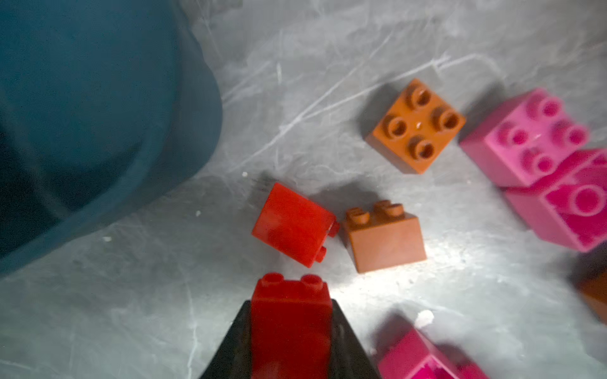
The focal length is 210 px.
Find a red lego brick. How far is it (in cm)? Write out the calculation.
Position in the image: (294, 225)
Endpoints: (263, 208), (323, 242)
Size in pixels = √((323 − 263)² + (242 − 208)²) = 69 px
Physical size ≈ 3.7 cm
Depth = focal length × physical size / size in pixels = 210 × 3.7 / 69 = 11.3 cm
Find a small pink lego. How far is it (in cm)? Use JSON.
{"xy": [528, 136], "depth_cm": 9.5}
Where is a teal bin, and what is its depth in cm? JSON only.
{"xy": [110, 100], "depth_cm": 13.6}
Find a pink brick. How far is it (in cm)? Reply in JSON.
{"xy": [544, 211], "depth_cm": 10.0}
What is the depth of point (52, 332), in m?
0.156
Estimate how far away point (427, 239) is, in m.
0.125
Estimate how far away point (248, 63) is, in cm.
12.9
